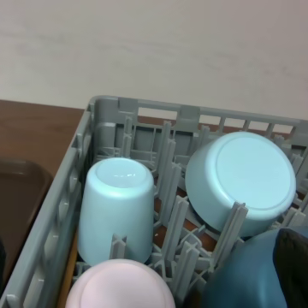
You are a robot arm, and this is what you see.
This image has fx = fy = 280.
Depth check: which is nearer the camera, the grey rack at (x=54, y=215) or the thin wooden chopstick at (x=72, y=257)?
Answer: the grey rack
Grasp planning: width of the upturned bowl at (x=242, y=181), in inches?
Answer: 4.4 in
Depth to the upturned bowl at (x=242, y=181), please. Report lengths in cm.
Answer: 27.9 cm
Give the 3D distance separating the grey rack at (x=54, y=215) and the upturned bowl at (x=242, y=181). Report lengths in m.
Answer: 0.184 m
